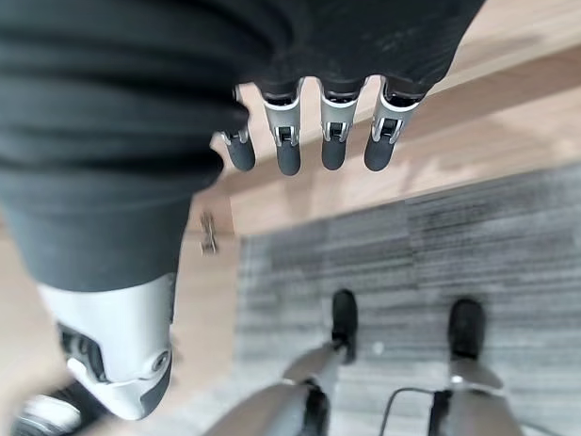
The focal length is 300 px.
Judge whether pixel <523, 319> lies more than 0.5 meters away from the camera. Yes.
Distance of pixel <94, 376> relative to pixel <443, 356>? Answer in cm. 73.7 centimeters.
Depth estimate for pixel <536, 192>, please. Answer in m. 0.606 meters.
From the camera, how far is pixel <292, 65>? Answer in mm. 70 millimeters.
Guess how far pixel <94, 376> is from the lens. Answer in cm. 8.8 centimeters.
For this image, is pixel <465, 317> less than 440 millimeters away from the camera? No.
